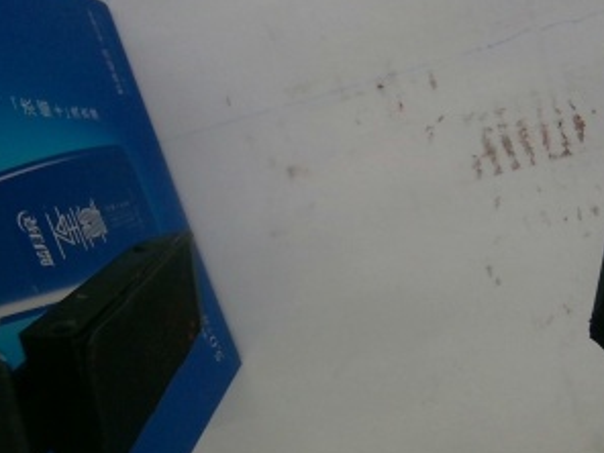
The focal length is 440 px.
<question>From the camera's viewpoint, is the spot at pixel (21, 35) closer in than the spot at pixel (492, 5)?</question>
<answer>yes</answer>
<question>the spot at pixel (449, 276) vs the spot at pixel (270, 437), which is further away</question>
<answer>Farther: the spot at pixel (270, 437)</answer>
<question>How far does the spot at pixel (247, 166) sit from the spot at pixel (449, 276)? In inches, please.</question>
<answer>Somewhere around 6 in.</answer>
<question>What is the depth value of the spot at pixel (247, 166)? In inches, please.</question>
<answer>Its depth is about 11 in.</answer>
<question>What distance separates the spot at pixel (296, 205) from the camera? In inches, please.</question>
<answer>Looks like 11 in.</answer>
